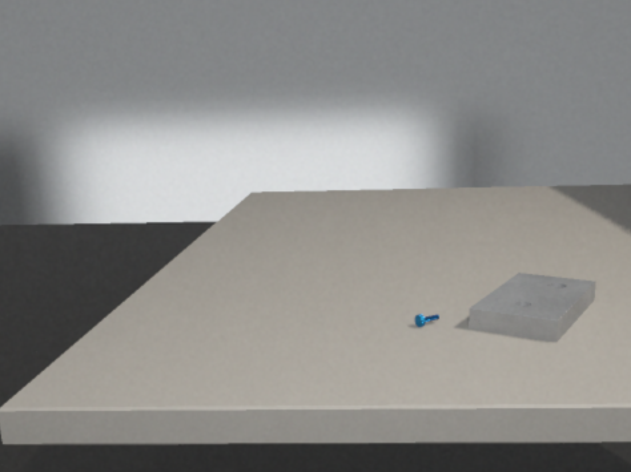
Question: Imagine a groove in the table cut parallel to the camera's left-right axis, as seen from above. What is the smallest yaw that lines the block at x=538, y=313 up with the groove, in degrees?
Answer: 56

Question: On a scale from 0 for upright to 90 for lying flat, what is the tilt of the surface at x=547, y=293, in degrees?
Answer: 88

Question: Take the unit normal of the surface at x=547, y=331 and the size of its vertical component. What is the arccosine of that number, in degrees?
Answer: 90

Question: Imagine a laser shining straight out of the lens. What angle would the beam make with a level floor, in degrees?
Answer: 12

